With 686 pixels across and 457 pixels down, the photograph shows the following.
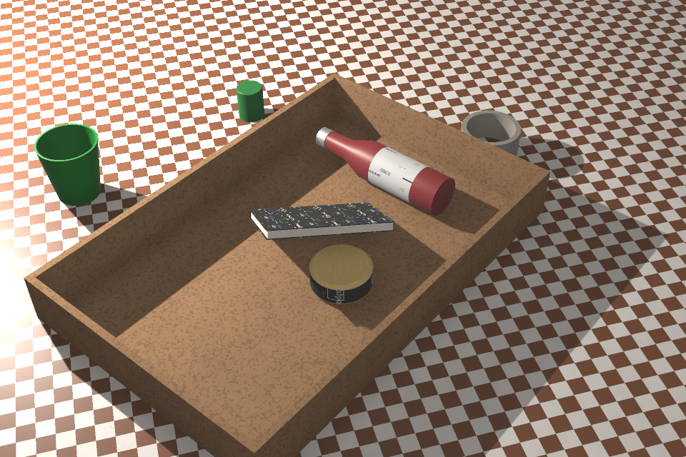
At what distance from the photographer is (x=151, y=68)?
1.619 m

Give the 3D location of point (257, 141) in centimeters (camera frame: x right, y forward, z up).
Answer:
(-12.9, 137.0, 13.2)

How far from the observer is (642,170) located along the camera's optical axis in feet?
4.582

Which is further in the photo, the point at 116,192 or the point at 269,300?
the point at 116,192

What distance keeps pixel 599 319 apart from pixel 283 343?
0.409 meters

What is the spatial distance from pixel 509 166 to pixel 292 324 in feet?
1.312

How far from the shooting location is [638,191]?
4.459ft

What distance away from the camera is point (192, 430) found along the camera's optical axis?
1.027m

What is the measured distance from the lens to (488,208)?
4.364 ft

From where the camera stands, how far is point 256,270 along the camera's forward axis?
1240 mm

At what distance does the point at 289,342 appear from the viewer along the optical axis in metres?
1.145

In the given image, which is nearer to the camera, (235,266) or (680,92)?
(235,266)

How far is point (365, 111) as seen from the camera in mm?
1453

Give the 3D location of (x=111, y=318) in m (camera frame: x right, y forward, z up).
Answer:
(-0.301, 1.177, -0.117)

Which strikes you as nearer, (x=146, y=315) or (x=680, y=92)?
(x=146, y=315)

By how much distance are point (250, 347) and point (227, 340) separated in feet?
0.106

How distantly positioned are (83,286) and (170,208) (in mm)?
164
